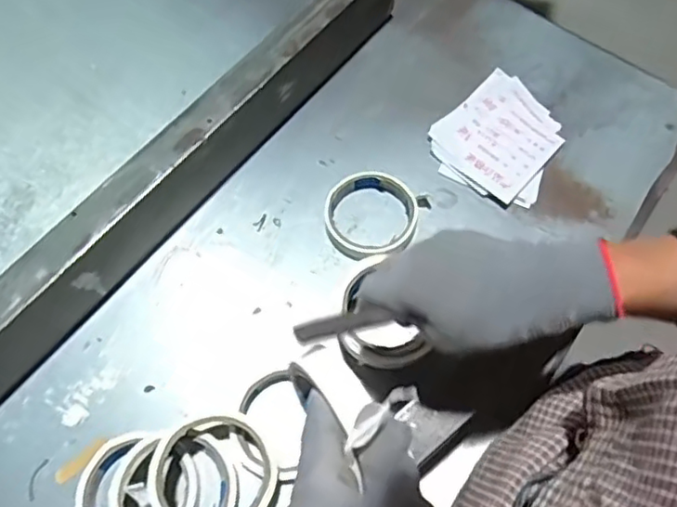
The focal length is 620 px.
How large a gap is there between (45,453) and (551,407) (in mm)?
406

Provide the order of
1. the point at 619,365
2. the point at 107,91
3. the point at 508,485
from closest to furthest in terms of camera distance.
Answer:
the point at 508,485 → the point at 619,365 → the point at 107,91

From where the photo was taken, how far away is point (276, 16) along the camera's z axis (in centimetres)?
70.7

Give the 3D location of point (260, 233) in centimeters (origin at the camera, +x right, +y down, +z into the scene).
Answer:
(-7.5, -2.0, 60.8)

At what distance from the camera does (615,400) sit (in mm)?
329

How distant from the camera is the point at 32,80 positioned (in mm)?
677

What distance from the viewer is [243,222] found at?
61.2cm

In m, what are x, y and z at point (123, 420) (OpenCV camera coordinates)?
(-0.181, 0.140, 0.544)

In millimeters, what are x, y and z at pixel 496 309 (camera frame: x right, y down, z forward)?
(88, 31, 343)

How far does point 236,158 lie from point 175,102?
12.4 centimetres

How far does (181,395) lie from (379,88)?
369 millimetres

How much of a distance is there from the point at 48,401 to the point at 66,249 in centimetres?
13.5

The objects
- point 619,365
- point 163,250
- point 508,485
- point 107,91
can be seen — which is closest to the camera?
point 508,485

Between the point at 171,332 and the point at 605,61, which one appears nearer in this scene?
the point at 171,332

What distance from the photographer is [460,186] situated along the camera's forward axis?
618 millimetres

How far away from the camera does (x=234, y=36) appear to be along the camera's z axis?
2.330ft

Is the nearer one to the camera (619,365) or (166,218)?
(619,365)

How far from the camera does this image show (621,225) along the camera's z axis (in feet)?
1.957

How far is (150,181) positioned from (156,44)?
0.239 m

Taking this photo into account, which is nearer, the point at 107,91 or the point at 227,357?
the point at 227,357

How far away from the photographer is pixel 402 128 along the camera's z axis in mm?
650

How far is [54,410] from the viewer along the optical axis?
0.549 metres

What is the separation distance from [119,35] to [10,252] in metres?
0.272
